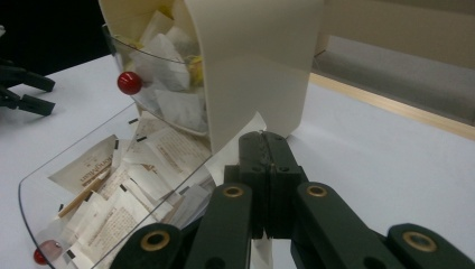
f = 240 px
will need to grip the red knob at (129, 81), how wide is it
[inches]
Probably around 0.7 inches.

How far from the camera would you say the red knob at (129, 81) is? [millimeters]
Roughly 176 millimeters.

